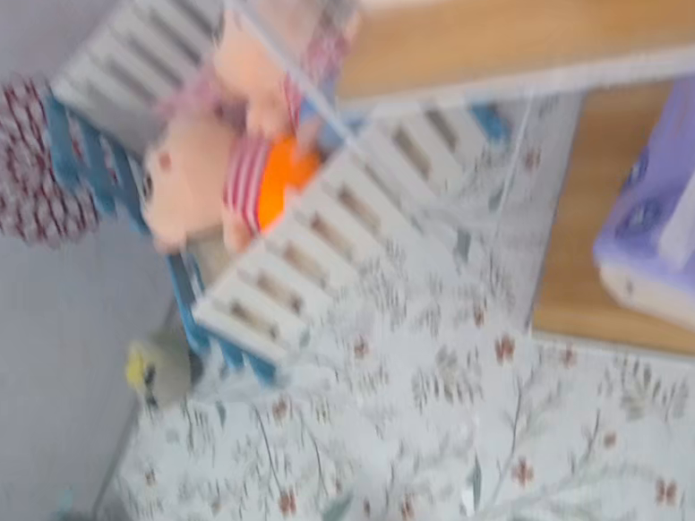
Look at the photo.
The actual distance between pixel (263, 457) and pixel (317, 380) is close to 0.076 m.
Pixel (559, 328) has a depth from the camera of 0.410 m.
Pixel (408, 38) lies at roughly 0.247 m from the camera.
